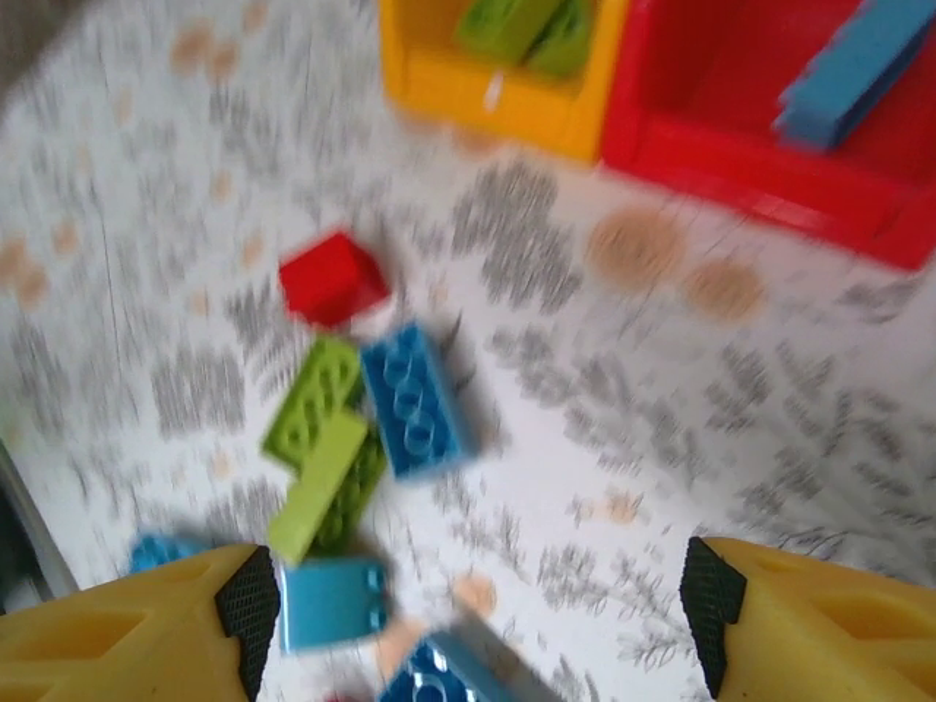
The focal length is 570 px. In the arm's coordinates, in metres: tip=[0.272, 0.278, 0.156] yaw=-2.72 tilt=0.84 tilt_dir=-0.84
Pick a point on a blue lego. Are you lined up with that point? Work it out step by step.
Blue lego: pixel (427, 438)
Spot straight below the gripper: (595, 561)
Offset right in the picture ≈ -0.062 m
Offset up in the picture ≈ 0.050 m
Picture right, in the arm's axes = (cos(yaw), sin(yaw)) = (cos(-2.72), sin(-2.72)) = (-0.912, -0.409)
Picture up, in the arm's axes = (-sin(yaw), cos(yaw)) = (0.409, -0.912)
Move = offset right × picture right + offset up × picture up = -0.062 × (-0.912, -0.409) + 0.050 × (0.409, -0.912) = (0.077, -0.020) m
New position = tip + move = (0.272, 0.278) + (0.077, -0.020) = (0.349, 0.258) m
Length of the move = √(0.077² + (-0.020)²) = 0.080 m
Lined up (within 0.02 m)? 0.080 ≥ 0.02, so no
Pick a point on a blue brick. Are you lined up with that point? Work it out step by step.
Blue brick: pixel (879, 43)
Spot straight below the gripper: (595, 561)
Offset right in the picture ≈ 0.125 m
Offset up in the picture ≈ 0.176 m
Picture right, in the arm's axes = (cos(yaw), sin(yaw)) = (cos(-2.72), sin(-2.72)) = (-0.912, -0.409)
Picture up, in the arm's axes = (-sin(yaw), cos(yaw)) = (0.409, -0.912)
Move = offset right × picture right + offset up × picture up = 0.125 × (-0.912, -0.409) + 0.176 × (0.409, -0.912) = (-0.042, -0.212) m
New position = tip + move = (0.272, 0.278) + (-0.042, -0.212) = (0.230, 0.066) m
Length of the move = √((-0.042)² + (-0.212)²) = 0.216 m
Lined up (within 0.02 m)? 0.216 ≥ 0.02, so no
